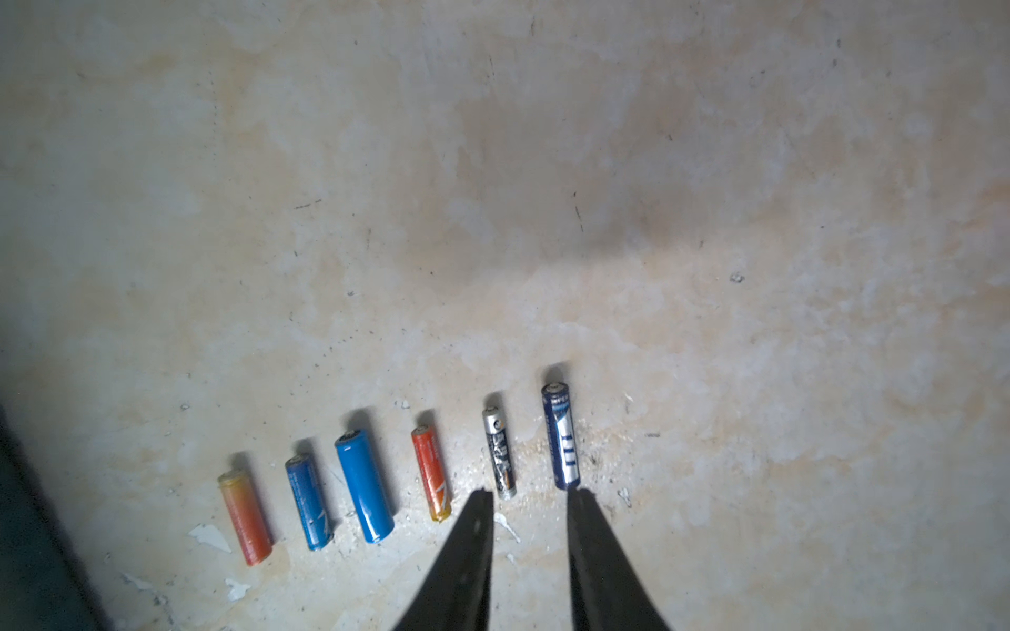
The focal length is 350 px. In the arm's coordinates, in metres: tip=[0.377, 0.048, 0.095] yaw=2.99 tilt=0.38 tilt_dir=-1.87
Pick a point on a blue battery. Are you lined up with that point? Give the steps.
Blue battery: at (352, 443)
Going straight down, the gripper lands at: (506, 402)
Error right in the picture ≈ -0.071 m
Error up in the picture ≈ -0.013 m
Picture right, in the arm's axes = (cos(yaw), sin(yaw)) = (cos(2.99), sin(2.99)) = (-0.989, 0.151)
Picture up, in the arm's axes = (-sin(yaw), cos(yaw)) = (-0.151, -0.989)
Move = error right × picture right + error up × picture up = -0.071 × (-0.989, 0.151) + (-0.013) × (-0.151, -0.989) = (0.072, 0.002) m
Goal = tip + move = (0.377, 0.048) + (0.072, 0.002) = (0.449, 0.050) m
Distance to move = √(0.072² + 0.002²) = 0.072 m
Lined up (within 0.02 m)? 0.072 ≥ 0.02, so no
